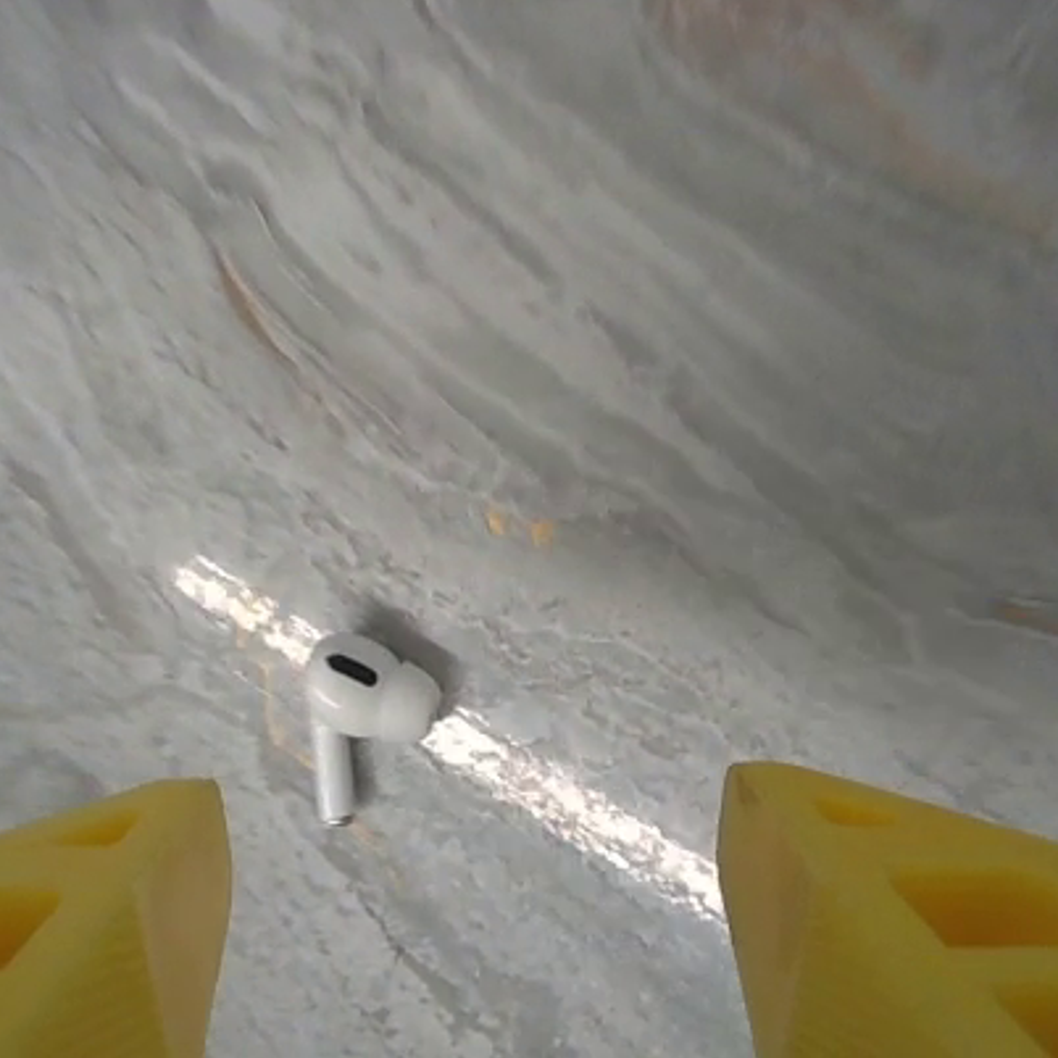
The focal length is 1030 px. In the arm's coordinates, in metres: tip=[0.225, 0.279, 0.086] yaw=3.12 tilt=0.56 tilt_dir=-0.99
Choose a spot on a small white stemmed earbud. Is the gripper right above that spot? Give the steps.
Small white stemmed earbud: pixel (367, 693)
Going straight down, the gripper lands at: (621, 663)
Error right in the picture ≈ -0.038 m
Error up in the picture ≈ -0.005 m
Picture right, in the arm's axes = (cos(yaw), sin(yaw)) = (cos(3.12), sin(3.12)) = (-1.000, 0.022)
Picture up, in the arm's axes = (-sin(yaw), cos(yaw)) = (-0.022, -1.000)
Move = error right × picture right + error up × picture up = -0.038 × (-1.000, 0.022) + (-0.005) × (-0.022, -1.000) = (0.038, 0.004) m
New position = tip + move = (0.225, 0.279) + (0.038, 0.004) = (0.263, 0.283) m
Length of the move = √(0.038² + 0.004²) = 0.038 m
Lined up (within 0.02 m)? 0.038 ≥ 0.02, so no
